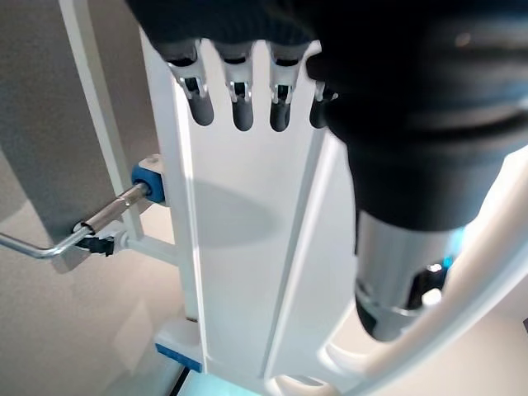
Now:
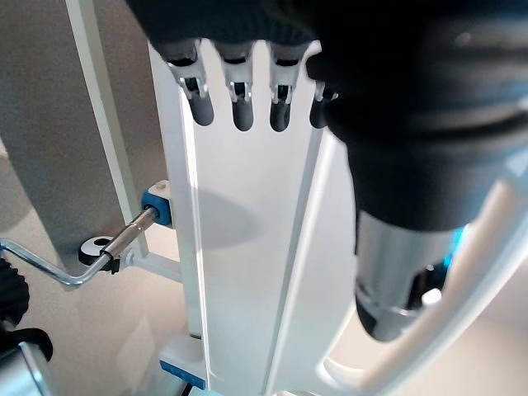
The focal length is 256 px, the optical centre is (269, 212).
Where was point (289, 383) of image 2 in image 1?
[287, 368]
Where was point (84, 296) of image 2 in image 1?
[78, 279]
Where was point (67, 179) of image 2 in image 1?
[56, 156]
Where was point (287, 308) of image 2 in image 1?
[288, 291]
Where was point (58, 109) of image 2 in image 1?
[44, 80]
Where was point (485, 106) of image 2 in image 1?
on the gripper
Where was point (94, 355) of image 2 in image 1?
[90, 338]
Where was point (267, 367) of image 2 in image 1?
[266, 352]
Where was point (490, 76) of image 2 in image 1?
on the gripper
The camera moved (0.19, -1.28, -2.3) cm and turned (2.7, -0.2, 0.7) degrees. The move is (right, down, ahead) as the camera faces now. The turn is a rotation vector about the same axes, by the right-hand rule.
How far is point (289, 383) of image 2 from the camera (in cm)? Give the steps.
Match in image 1: (287, 368)
Lens distortion: small
Without the rotation = (287, 368) rotated by (-2.7, 0.2, -0.7) degrees = (291, 385)
Disparity in x = 291 - 289 = 2 px, too small to triangulate
Depth by eye ≈ 36.9 cm
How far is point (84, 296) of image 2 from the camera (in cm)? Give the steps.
Match in image 1: (78, 279)
Lens distortion: small
Without the rotation = (78, 279) rotated by (-2.7, 0.2, -0.7) degrees = (78, 294)
Disparity in x = 78 - 84 = -6 px, too small to triangulate
Depth by eye ≈ 67.4 cm
